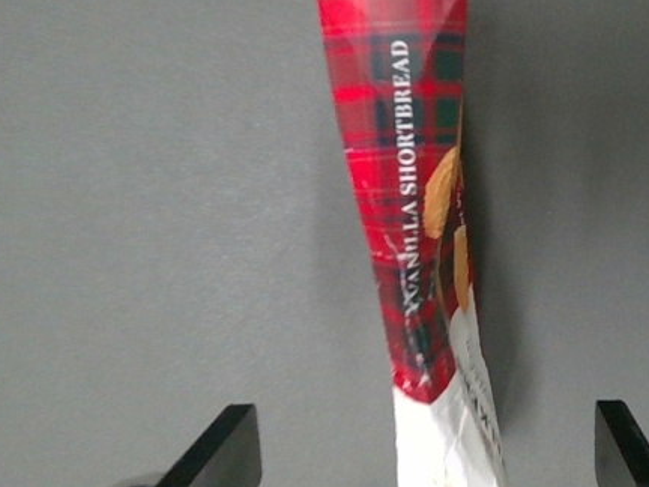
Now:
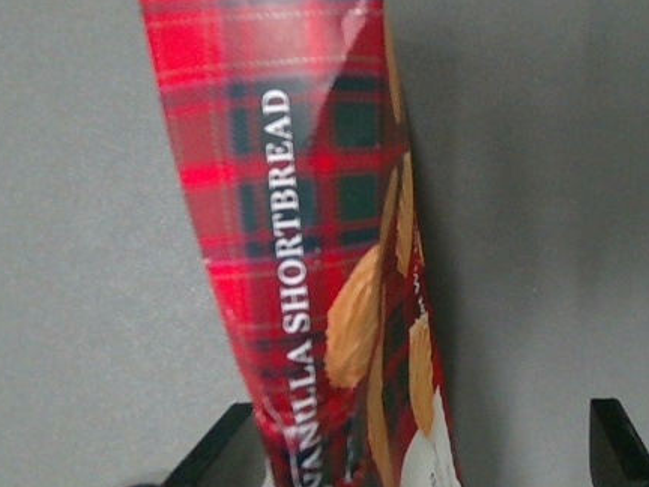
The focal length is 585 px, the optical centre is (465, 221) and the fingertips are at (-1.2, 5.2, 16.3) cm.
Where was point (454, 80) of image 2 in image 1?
[494, 41]
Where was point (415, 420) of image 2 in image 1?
[457, 298]
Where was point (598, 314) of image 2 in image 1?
[599, 236]
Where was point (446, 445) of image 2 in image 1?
[476, 327]
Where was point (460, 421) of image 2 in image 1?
[485, 313]
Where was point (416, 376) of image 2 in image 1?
[458, 267]
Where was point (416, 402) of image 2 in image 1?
[458, 285]
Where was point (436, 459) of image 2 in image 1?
[469, 333]
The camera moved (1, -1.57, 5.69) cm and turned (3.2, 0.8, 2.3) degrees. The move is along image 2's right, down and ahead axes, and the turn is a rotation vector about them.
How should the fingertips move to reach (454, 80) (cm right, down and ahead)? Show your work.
Same point in image 1: (494, 41)
Lens distortion: small
Without the rotation = (494, 41) rotated by (-3.2, -0.8, -2.3) degrees = (479, 75)
Parallax in x = 479 - 454 = 25 px
Pixels from centre = 479 - 465 = 14 px
Depth = (focal length · move right - pixels from centre · move ahead) / parallax = (585 · 1 - 14 · 5.69) / 25 = (585 - 79.66) / 25 = 505.34 / 25 = 20.2 cm
Right of the camera = (x - centre x) · depth / focal length = (454 - 465) · 20.2 / 585 = -0.4 cm
Down from the camera = (y - centre y) · depth / focal length = (80 - 221) · 20.2 / 585 = -4.9 cm
From the fingertips = (right, down, depth) - fingertips = (-0.4, -4.9, 20.2) - (-1.2, 5.2, 16.3) = (0.8, -10.1, 3.9) cm
Between the fingers? no
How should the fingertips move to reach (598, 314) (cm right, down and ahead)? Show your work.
Same point in image 1: (599, 236)
Lens distortion: small
Without the rotation = (599, 236) rotated by (-3.2, -0.8, -2.3) degrees = (592, 263)
Parallax in y = 263 - 314 = -51 px
Pixels from centre = 263 - 221 = 42 px
Depth = (focal length · move down - pixels from centre · move ahead) / parallax = (585 · (-1.57) - 42 · 5.69) / (-51) = (-918.45 - 238.98) / (-51) = -1157.43 / (-51) = 22.7 cm
Right of the camera = (x - centre x) · depth / focal length = (598 - 465) · 22.7 / 585 = 5.2 cm
Down from the camera = (y - centre y) · depth / focal length = (314 - 221) · 22.7 / 585 = 3.6 cm
From the fingertips = (right, down, depth) - fingertips = (5.2, 3.6, 22.7) - (-1.2, 5.2, 16.3) = (6.4, -1.6, 6.4) cm
Between the fingers? no
